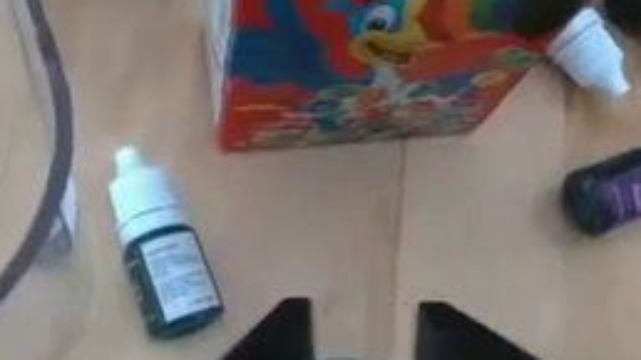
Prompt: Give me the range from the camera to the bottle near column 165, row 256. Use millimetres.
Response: 195 millimetres.

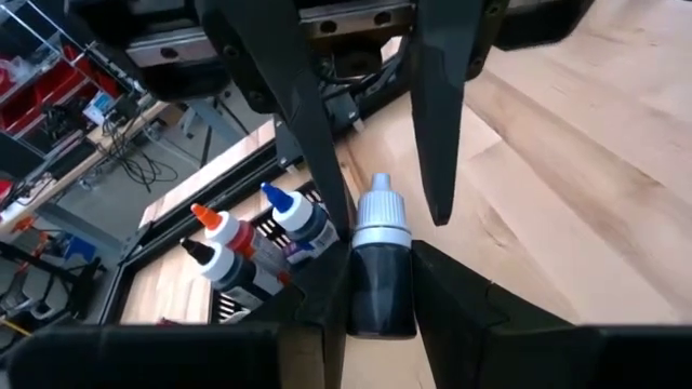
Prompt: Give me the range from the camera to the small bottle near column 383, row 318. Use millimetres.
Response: 90 millimetres.

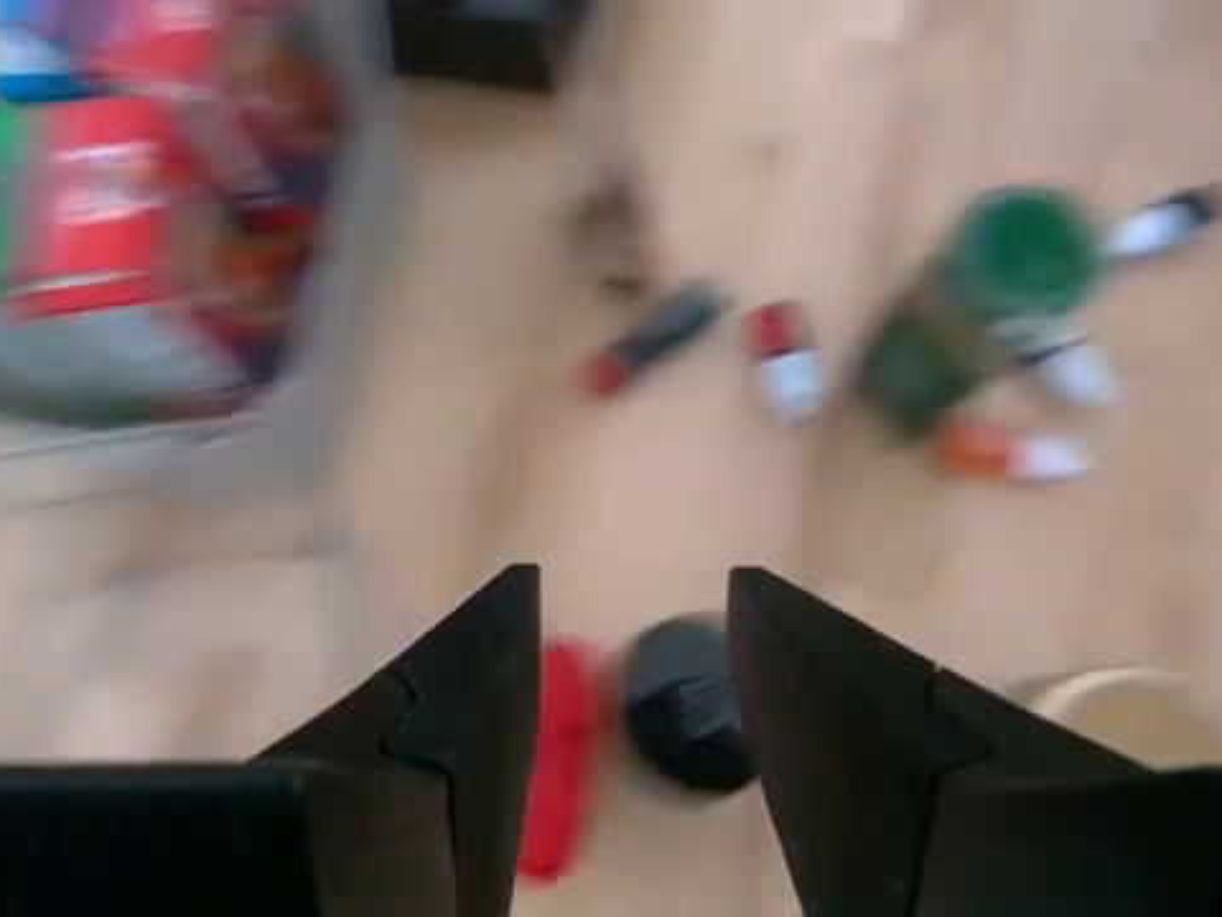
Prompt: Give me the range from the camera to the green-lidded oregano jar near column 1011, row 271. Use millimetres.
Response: 241 millimetres.

